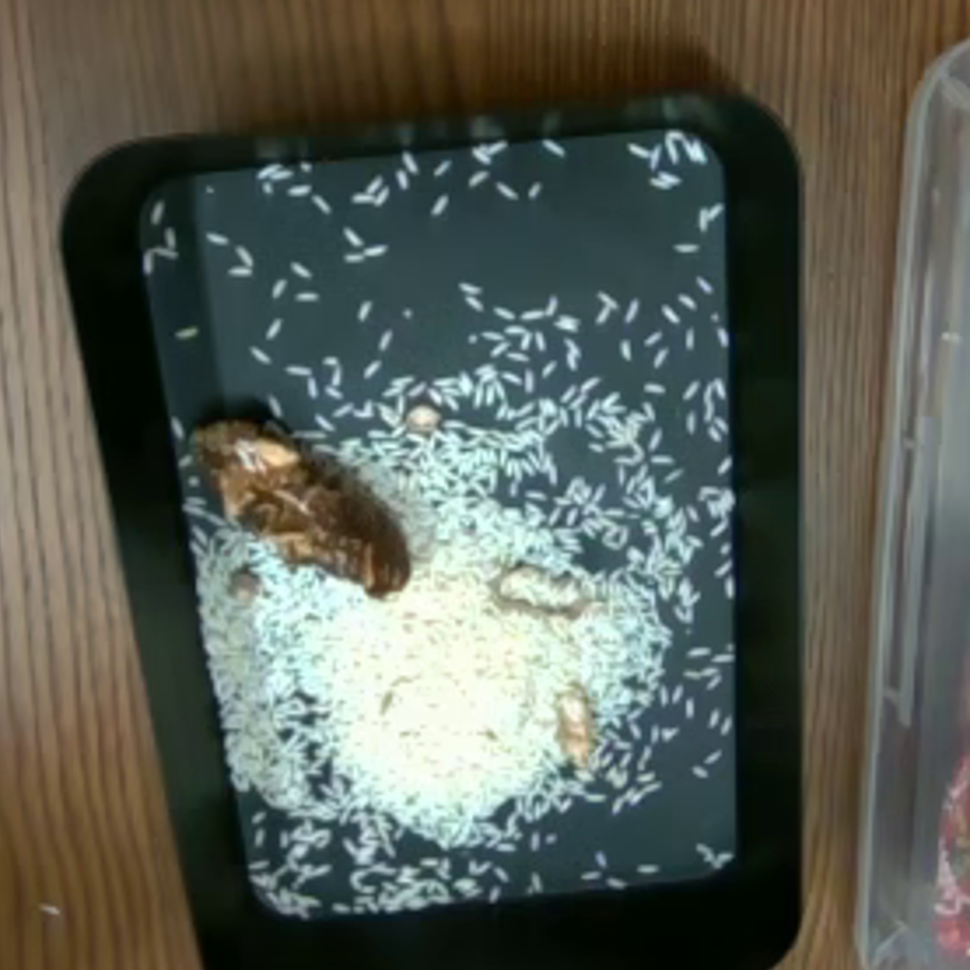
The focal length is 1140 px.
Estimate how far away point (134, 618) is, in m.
0.35
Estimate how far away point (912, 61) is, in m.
0.32
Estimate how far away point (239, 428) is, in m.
0.33
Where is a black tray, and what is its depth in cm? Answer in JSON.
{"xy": [698, 926], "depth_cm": 39.4}
